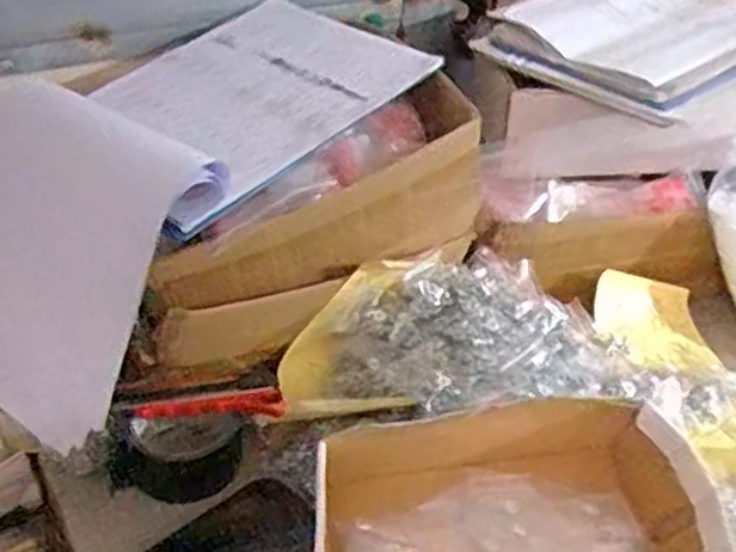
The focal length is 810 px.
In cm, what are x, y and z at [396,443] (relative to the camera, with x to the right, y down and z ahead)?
(2.0, 12.1, 58.8)

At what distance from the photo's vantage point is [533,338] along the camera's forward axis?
0.672 metres

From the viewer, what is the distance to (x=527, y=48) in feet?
2.949

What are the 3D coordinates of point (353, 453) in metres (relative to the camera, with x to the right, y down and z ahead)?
(-0.011, 0.127, 0.584)

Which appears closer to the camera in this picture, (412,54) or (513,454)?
(513,454)

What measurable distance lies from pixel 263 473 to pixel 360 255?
0.194m

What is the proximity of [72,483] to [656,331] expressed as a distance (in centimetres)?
57.3

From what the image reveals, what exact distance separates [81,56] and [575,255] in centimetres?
52.8

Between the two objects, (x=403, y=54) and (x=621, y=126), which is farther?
(x=621, y=126)

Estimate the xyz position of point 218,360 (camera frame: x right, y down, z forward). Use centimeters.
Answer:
(-12.7, 7.1, 68.0)

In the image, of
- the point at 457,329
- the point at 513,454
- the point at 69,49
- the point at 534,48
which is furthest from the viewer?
the point at 534,48

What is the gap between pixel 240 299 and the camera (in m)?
0.654

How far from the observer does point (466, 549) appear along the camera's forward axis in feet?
1.831

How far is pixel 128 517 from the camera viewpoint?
633 mm

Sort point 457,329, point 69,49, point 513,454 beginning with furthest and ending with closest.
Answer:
point 69,49, point 457,329, point 513,454

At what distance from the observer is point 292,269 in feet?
2.163

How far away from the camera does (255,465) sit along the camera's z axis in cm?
65.3

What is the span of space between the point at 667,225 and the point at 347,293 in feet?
1.114

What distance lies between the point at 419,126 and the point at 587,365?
10.36 inches

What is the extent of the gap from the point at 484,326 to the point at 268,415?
0.631ft

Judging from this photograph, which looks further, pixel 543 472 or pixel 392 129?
pixel 392 129

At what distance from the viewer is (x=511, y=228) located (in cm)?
77.7

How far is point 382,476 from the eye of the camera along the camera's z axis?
0.593 metres
